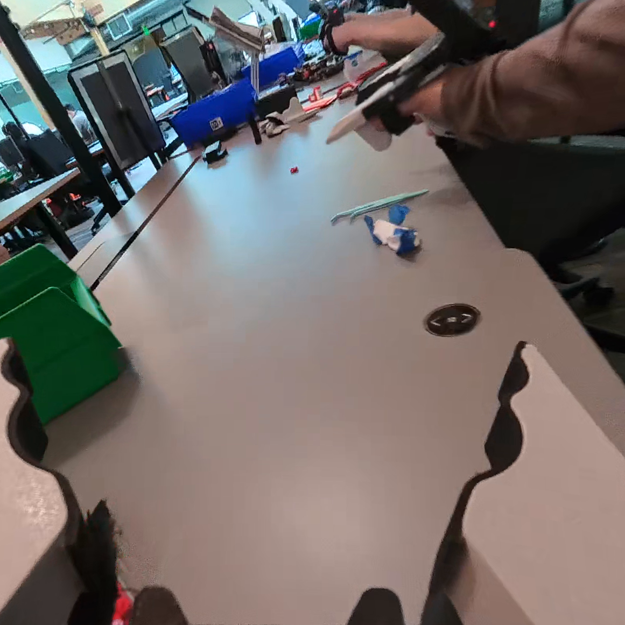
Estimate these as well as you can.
larger camera distance the spot at [127, 85] or the spot at [79, 231] ... spot at [79, 231]
larger camera distance the spot at [494, 128] or the spot at [597, 380] ... spot at [494, 128]
larger camera distance the spot at [191, 563] or the spot at [66, 490] ... spot at [191, 563]
the spot at [149, 119] z-depth (centimeters) ... 160.6
distance from the spot at [494, 128] to the spot at [127, 85] (centimeters) ... 145.3
the spot at [191, 563] → the spot at [149, 119] length (centimeters) ... 170.8
